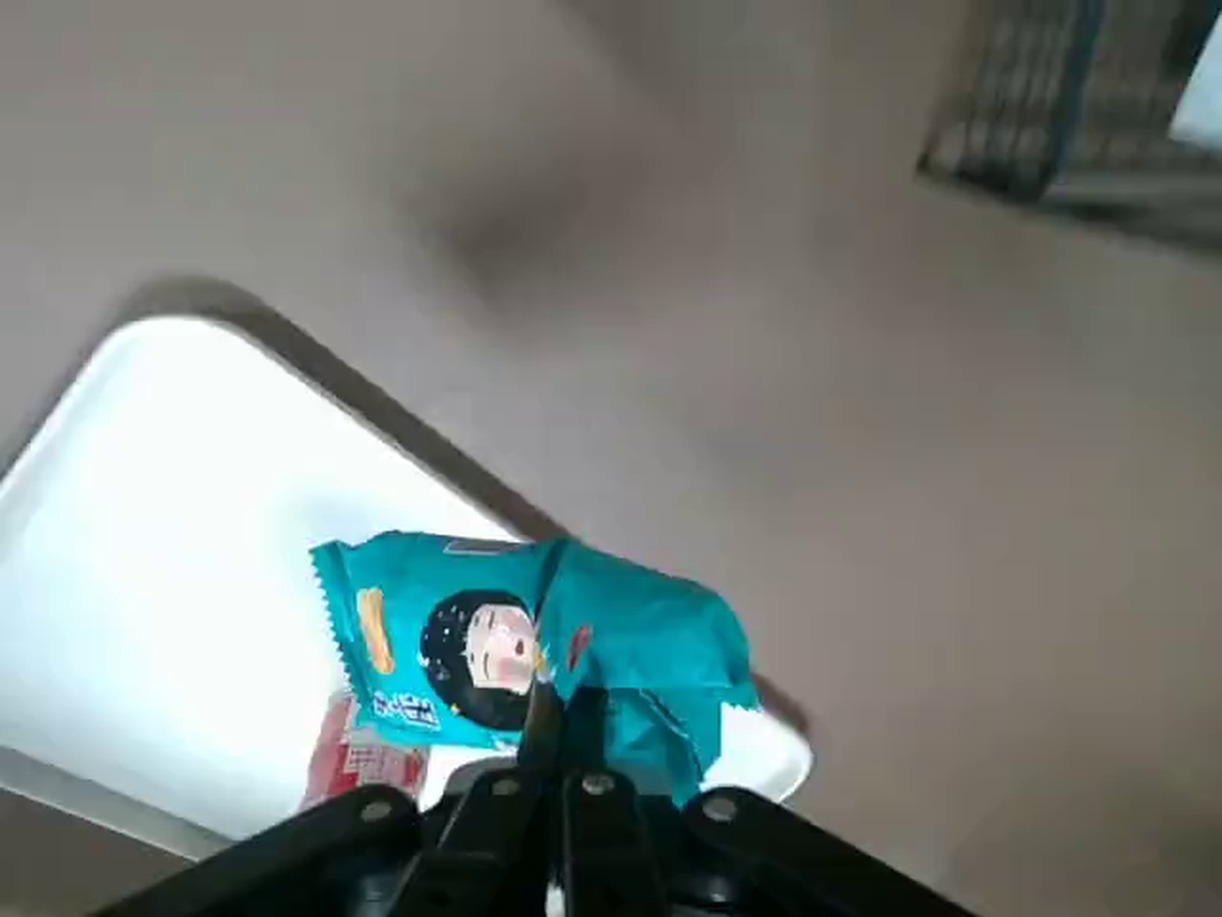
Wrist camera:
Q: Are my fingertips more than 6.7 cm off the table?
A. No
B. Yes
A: B
